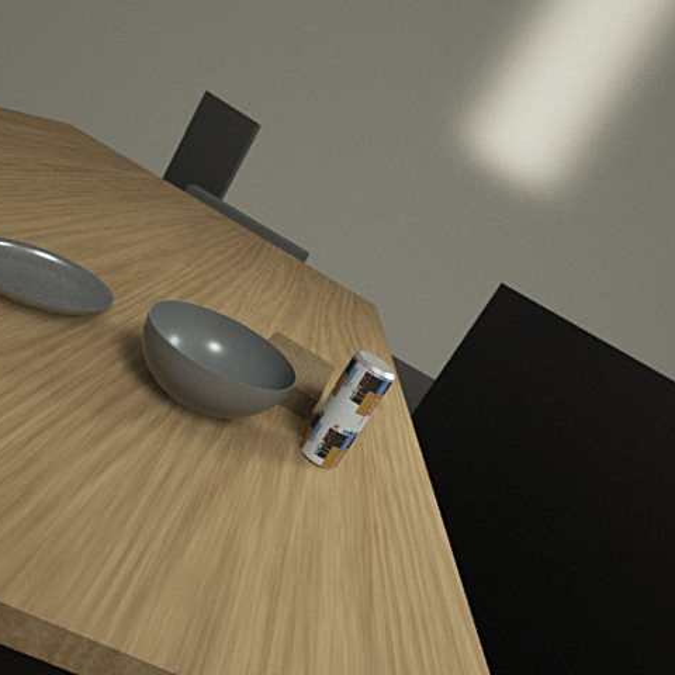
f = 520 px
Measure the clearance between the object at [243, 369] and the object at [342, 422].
4 cm
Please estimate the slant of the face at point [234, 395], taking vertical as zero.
10 degrees
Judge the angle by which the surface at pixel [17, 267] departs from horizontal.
0 degrees
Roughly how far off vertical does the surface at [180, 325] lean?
22 degrees
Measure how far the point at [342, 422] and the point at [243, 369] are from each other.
15 cm
